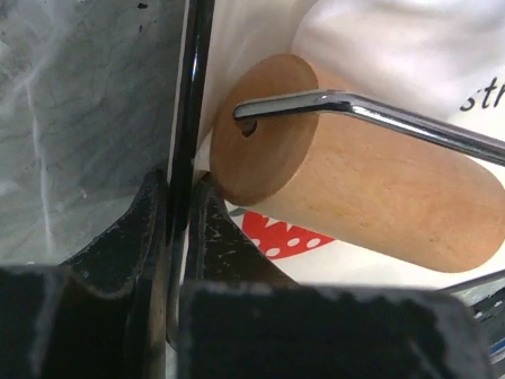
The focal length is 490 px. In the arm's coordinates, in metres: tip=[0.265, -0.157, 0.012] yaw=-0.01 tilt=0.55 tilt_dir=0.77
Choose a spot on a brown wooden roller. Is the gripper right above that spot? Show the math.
Brown wooden roller: at (326, 170)
Spot straight below the gripper: (180, 174)
Error right in the image ≈ 0.023 m
Error up in the image ≈ 0.022 m
Image right, in the arm's axes = (cos(yaw), sin(yaw)) = (cos(-0.01), sin(-0.01)) = (1.000, -0.010)
Image up, in the arm's axes = (-sin(yaw), cos(yaw)) = (0.010, 1.000)
Move = error right × image right + error up × image up = 0.023 × (1.000, -0.010) + 0.022 × (0.010, 1.000) = (0.023, 0.022) m
Goal = tip + move = (0.265, -0.157) + (0.023, 0.022) = (0.288, -0.135) m
Distance to move = √(0.023² + 0.022²) = 0.032 m
Lined up (within 0.02 m)? 0.032 ≥ 0.02, so no
